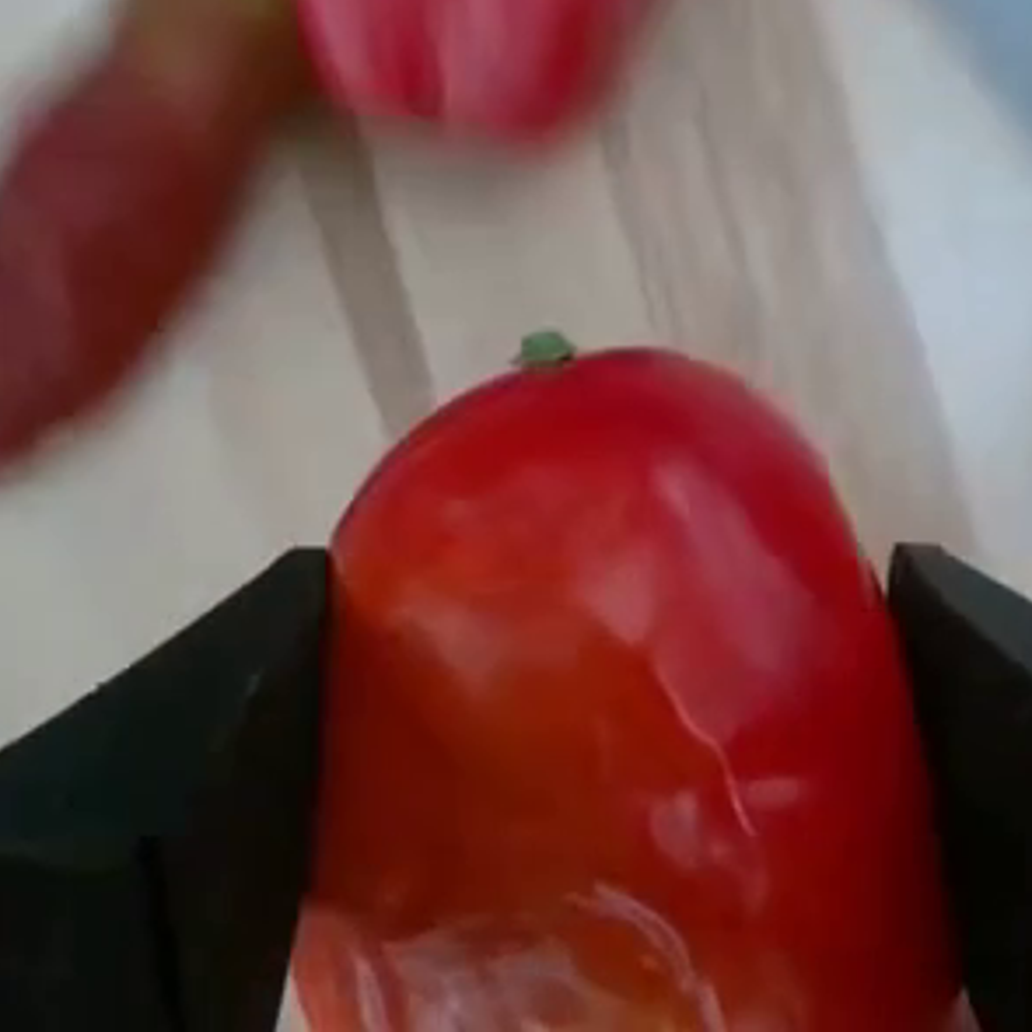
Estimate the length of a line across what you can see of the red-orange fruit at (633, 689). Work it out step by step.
Physical size ≈ 4.4 cm
Endpoints: (327, 689), (907, 689)
Apparent size = 907 - 327 = 580 px
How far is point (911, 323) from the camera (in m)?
0.205
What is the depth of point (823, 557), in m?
0.084
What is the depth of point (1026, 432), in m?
0.202
